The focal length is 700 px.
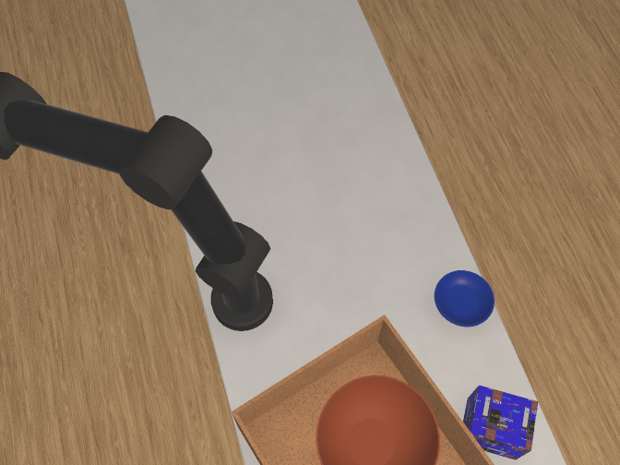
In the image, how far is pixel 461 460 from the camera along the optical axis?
1200mm

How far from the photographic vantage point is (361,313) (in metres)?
1.32

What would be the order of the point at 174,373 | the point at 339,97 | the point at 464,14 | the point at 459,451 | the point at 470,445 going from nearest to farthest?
1. the point at 470,445
2. the point at 459,451
3. the point at 339,97
4. the point at 174,373
5. the point at 464,14

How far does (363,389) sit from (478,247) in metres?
1.26

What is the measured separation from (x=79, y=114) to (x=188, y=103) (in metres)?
0.56

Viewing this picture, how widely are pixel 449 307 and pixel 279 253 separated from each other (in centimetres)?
34.5

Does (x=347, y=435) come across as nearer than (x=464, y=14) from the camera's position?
Yes

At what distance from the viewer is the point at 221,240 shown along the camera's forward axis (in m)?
1.06

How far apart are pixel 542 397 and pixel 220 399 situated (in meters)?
0.96

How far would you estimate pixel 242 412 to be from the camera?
3.735 feet

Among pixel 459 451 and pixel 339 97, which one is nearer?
pixel 459 451

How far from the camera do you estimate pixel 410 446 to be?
3.727ft

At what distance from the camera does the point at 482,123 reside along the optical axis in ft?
8.25

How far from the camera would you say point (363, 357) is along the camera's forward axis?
1281 millimetres

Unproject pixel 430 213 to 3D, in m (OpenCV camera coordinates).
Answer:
(0.245, -0.038, 1.419)

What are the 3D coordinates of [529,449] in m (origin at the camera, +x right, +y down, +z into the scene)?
(0.353, 0.350, 1.119)

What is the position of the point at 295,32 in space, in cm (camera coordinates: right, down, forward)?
(-3.3, -46.3, 162.9)

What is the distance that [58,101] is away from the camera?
254.2 centimetres

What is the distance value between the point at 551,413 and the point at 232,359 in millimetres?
1188

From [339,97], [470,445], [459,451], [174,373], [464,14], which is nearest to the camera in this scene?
[470,445]

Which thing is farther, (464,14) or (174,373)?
(464,14)

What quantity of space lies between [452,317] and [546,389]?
3.090 feet

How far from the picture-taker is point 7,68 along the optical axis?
8.545ft
